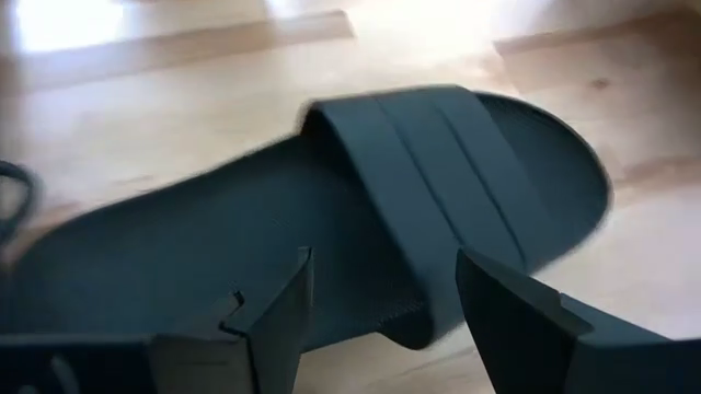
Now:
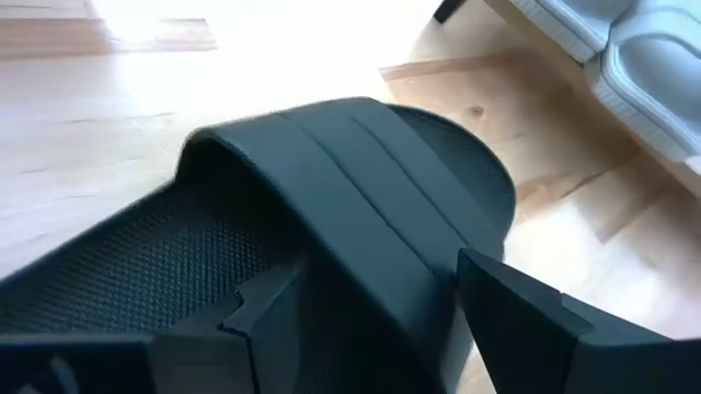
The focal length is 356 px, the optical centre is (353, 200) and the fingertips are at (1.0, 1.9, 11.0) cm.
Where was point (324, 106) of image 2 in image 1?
[414, 93]
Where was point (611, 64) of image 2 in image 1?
out of view
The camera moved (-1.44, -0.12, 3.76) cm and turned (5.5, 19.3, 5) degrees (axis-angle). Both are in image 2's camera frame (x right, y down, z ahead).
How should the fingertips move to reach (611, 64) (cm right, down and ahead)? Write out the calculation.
Match in image 1: out of view, so can't triangulate
Depth by eye ≈ 22.5 cm
Right of the camera ≈ 16.5 cm
Down from the camera ≈ -8.7 cm
From the fingertips = (right, down, depth) − fingertips = (16.5, -8.7, 22.5) − (1.0, 1.9, 11.0) = (15.5, -10.6, 11.5) cm
Would the fingertips close on that exact spot? no
